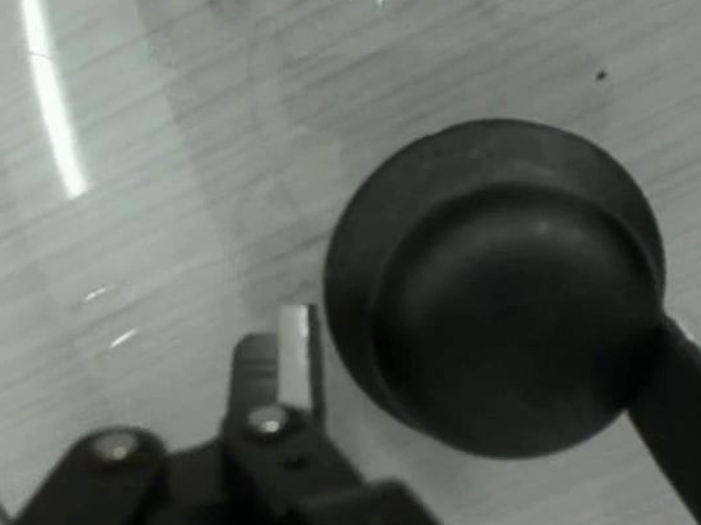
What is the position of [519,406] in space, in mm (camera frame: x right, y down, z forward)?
(26, 23, 152)

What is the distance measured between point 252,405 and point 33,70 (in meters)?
0.10

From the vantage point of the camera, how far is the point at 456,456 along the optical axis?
0.22m

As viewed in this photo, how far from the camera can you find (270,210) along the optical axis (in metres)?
0.21

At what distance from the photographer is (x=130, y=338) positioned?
21.4cm

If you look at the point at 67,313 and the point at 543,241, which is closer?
the point at 543,241

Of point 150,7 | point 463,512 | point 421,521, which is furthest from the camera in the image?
point 463,512

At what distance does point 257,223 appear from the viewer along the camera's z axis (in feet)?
0.68

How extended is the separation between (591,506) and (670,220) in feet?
0.23

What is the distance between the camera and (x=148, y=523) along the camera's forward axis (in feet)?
0.35

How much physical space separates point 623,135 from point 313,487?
122 mm

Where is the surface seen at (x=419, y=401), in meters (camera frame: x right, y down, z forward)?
(0.011, 0.022, 0.154)

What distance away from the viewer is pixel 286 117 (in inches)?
7.90

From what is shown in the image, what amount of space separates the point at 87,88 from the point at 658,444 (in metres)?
0.13

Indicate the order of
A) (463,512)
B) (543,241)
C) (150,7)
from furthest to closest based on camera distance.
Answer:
1. (463,512)
2. (150,7)
3. (543,241)

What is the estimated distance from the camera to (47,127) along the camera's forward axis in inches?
7.90

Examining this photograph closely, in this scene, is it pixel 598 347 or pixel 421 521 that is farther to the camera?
pixel 598 347

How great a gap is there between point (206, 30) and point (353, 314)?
7.3 centimetres

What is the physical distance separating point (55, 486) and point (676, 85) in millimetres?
149

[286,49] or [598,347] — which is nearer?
[598,347]

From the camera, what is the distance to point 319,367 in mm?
145

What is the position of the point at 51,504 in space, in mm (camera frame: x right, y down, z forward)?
(-33, 27, 106)

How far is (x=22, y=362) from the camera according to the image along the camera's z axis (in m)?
0.21
